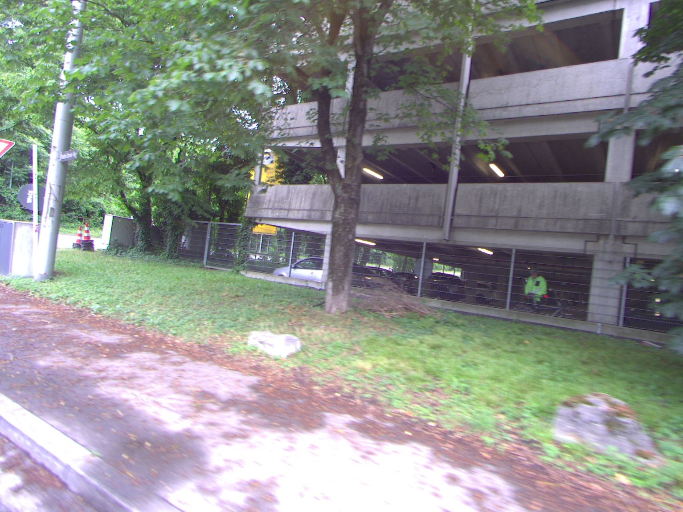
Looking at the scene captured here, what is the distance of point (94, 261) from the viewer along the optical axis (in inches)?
564

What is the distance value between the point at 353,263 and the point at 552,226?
534 cm

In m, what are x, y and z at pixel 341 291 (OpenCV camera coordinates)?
(0.01, 0.65, 8.00)

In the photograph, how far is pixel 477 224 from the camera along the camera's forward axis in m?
11.1

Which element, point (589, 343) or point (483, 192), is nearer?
point (589, 343)

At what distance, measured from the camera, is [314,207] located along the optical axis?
1444 cm

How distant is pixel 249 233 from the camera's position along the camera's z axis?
16.4m

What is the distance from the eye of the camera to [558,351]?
6.25m

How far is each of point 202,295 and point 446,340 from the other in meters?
5.74

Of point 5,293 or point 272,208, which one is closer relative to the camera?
point 5,293

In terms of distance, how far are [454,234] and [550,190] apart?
8.85ft

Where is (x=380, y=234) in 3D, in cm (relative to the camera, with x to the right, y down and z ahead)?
(123, -63, 1303)

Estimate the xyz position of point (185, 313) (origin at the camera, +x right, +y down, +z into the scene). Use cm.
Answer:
(-276, 99, 763)

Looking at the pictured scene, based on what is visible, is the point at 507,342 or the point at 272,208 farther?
the point at 272,208

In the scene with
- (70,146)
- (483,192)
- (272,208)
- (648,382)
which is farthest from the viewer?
(272,208)

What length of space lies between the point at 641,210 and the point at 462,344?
602cm

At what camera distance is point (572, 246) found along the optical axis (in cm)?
990

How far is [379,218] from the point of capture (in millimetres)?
12862

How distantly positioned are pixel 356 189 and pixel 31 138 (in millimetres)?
37976

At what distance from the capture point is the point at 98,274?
11391 mm

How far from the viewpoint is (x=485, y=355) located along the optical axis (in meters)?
5.74

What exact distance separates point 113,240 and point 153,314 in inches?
527

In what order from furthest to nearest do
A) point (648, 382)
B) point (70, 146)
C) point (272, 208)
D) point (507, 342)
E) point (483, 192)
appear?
point (272, 208)
point (483, 192)
point (70, 146)
point (507, 342)
point (648, 382)
